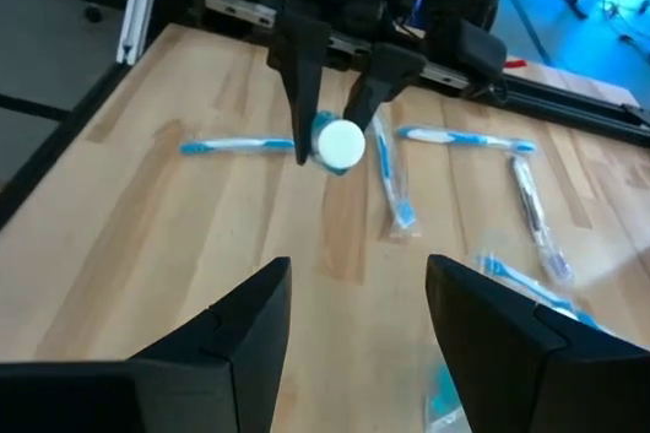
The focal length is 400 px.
Prompt: Quick check: the white cap wider than 0.04 metres?
A: No B: Yes
Response: A: No

Prompt: Find the depth of the white cap.
A: 0.315 metres B: 0.185 metres
Response: B: 0.185 metres

Prompt: Find the depth of the toothbrush at pixel <435, 136>.
A: 0.475 metres B: 0.676 metres
Response: A: 0.475 metres

